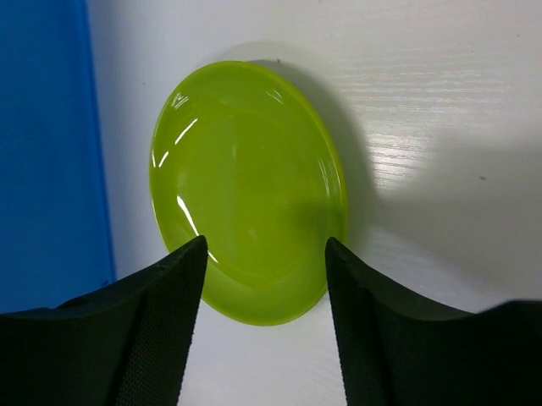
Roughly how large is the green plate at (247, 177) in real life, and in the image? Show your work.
Physical size ≈ 14.5 cm
Edge pixels: (219, 62), (277, 323)
Size in pixels = √((277 − 219)² + (323 − 62)²) = 267 px
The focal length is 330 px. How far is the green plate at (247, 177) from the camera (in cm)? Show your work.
Depth = focal length × physical size ÷ size in pixels = 330 × 14.5 ÷ 267 = 17.9 cm
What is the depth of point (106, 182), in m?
0.305
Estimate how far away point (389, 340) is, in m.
0.061
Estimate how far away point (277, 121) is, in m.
0.170
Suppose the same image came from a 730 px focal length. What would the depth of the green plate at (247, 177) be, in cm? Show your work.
Depth = focal length × physical size ÷ size in pixels = 730 × 14.5 ÷ 267 = 39.6 cm
